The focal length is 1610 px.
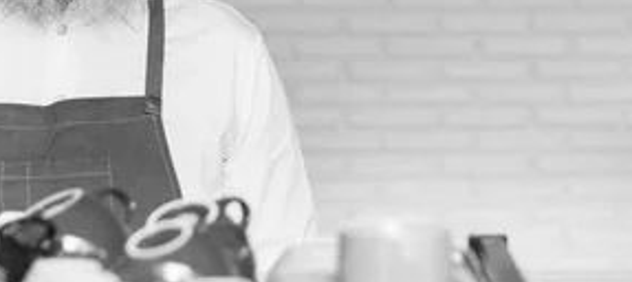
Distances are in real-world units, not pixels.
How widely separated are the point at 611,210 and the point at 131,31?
6.64ft

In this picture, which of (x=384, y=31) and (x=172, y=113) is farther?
(x=384, y=31)

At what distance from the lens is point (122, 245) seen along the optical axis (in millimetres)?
1642

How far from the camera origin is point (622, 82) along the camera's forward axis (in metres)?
4.50

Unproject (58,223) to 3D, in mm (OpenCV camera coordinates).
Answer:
(-260, 83, 1645)

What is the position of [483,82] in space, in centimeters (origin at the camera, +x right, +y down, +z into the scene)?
(47, -16, 452)

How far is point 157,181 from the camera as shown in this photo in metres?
2.74

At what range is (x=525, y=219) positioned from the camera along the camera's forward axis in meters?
4.51

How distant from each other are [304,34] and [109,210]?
286cm

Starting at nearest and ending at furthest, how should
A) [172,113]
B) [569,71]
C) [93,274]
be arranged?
[93,274] < [172,113] < [569,71]

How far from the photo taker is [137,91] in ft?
9.29

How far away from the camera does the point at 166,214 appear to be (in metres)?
1.68

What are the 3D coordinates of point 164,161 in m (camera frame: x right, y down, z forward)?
(-0.26, 0.04, 2.75)

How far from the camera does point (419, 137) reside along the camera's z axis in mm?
4538

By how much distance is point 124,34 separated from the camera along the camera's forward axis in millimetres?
2891

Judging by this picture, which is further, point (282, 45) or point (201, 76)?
point (282, 45)

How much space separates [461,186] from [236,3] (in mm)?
815

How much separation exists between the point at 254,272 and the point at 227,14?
1405 mm

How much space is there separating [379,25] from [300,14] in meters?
0.23

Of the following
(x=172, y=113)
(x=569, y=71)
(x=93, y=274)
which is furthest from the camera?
(x=569, y=71)

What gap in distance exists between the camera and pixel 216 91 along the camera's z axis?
290cm

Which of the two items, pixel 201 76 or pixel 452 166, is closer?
pixel 201 76

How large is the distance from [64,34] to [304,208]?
1.71ft
